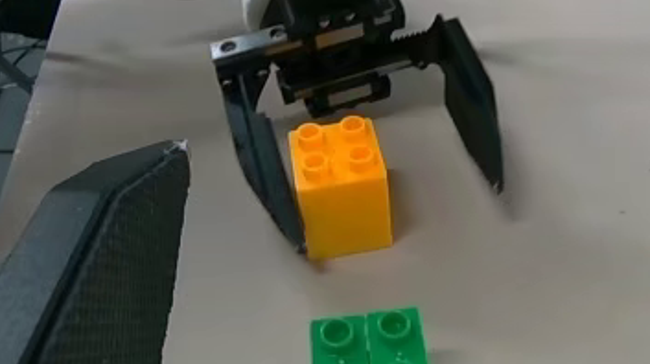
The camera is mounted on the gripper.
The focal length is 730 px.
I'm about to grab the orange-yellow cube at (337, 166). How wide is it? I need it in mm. 32 millimetres
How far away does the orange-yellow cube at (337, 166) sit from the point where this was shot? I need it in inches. 10.5 inches
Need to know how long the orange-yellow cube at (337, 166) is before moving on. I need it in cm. 4.9 centimetres
